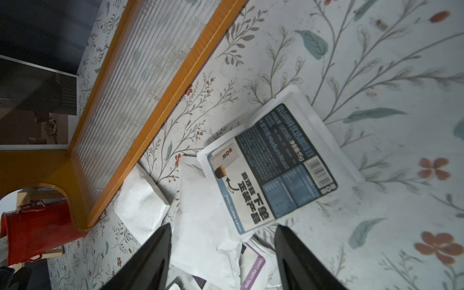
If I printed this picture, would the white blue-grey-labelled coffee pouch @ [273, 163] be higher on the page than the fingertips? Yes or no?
yes
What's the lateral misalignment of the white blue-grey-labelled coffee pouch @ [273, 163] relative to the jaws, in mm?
right by 42
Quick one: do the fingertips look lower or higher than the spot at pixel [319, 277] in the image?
higher
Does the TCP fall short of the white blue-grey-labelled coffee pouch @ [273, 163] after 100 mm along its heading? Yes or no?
no
